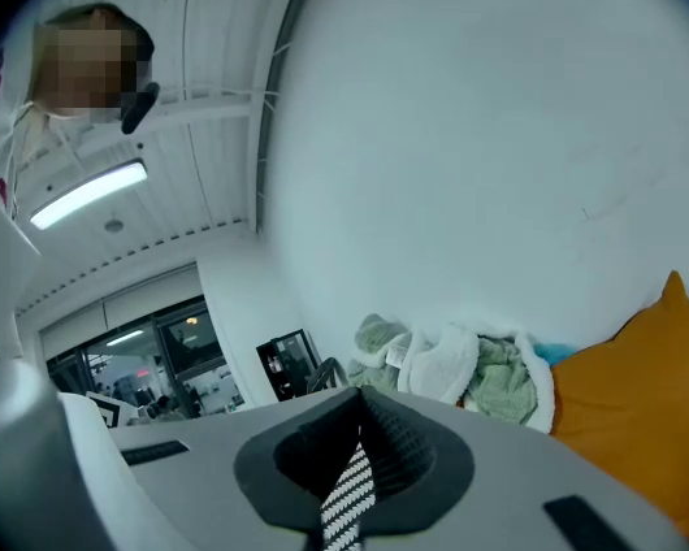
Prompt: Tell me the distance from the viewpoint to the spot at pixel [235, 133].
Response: 1.53 meters

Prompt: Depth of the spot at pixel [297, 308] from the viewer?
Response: 2.34 meters

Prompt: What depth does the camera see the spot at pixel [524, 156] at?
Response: 0.26 meters

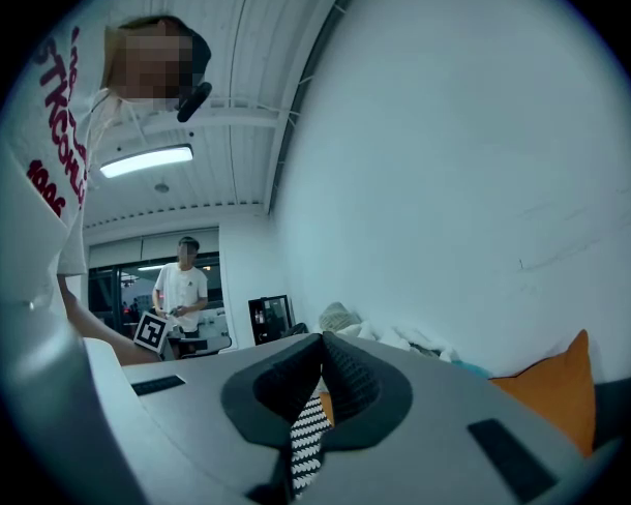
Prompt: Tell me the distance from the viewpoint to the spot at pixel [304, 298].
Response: 1.66 meters

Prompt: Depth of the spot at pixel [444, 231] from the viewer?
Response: 0.38 meters

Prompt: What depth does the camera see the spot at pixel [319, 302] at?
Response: 1.31 meters

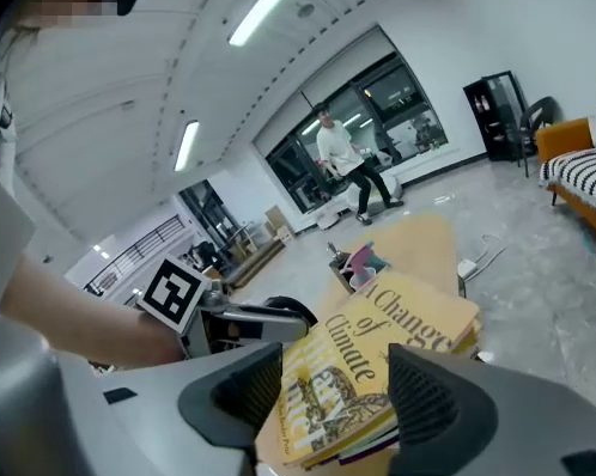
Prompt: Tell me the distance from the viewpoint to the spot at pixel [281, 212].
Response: 4.65 meters

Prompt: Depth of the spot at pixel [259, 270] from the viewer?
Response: 4.09 meters

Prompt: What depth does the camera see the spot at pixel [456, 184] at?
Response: 1.61 meters

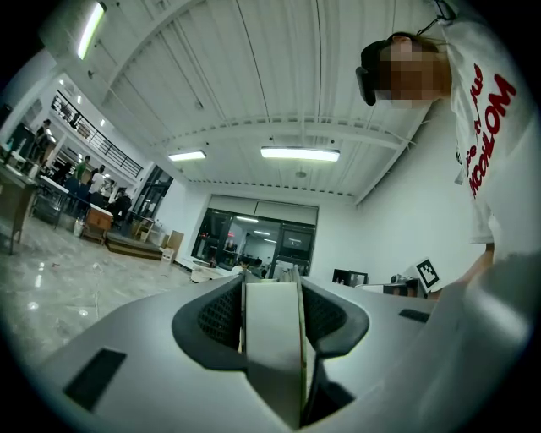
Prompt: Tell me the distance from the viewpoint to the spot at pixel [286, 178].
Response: 3.00 meters

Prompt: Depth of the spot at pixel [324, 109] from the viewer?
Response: 1.33 meters

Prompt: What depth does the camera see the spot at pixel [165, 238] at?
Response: 3.61 meters

